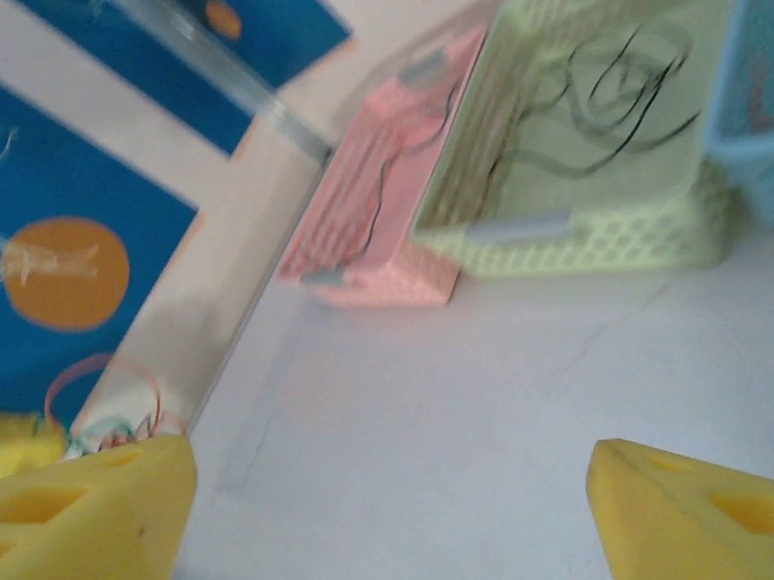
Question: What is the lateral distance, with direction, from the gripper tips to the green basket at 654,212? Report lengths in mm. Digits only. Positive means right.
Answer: 139

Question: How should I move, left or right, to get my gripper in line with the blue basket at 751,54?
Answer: right

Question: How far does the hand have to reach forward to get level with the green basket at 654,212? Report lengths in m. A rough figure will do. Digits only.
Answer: 0.17

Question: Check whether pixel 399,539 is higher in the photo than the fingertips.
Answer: no

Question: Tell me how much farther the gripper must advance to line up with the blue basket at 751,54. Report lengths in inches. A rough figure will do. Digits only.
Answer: 9

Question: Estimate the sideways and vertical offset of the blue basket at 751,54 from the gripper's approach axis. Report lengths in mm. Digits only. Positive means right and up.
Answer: (202, 71)

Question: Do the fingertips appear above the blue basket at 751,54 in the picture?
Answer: no

